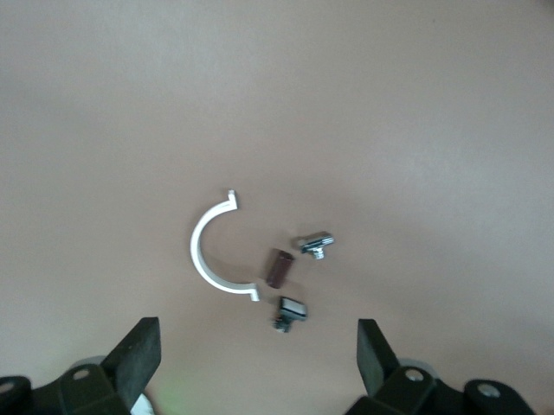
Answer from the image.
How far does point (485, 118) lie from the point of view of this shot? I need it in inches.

about 21.4 inches

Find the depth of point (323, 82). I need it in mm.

about 516 millimetres

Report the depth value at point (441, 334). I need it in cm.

about 65.9 centimetres

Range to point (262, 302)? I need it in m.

about 0.619 metres

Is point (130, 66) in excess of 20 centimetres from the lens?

yes

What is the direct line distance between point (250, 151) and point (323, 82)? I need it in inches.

about 6.1 inches

